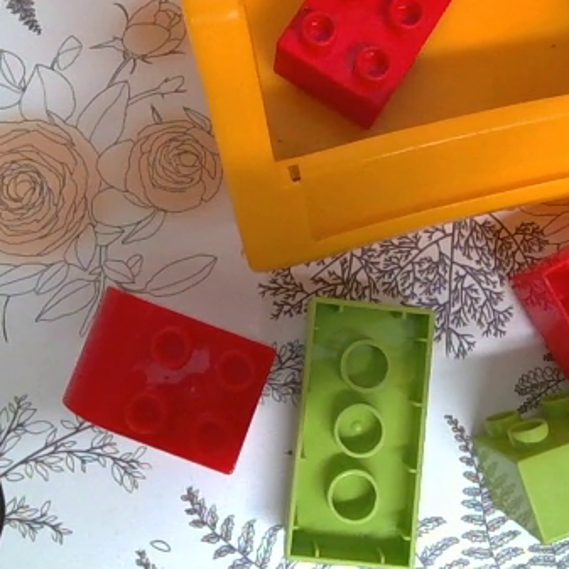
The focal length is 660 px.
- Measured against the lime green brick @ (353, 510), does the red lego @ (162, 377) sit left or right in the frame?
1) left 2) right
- 1
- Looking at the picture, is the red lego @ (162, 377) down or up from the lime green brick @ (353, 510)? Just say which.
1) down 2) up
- 2
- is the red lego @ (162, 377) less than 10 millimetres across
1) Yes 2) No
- 2
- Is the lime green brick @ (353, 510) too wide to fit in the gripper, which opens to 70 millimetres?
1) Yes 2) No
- 2
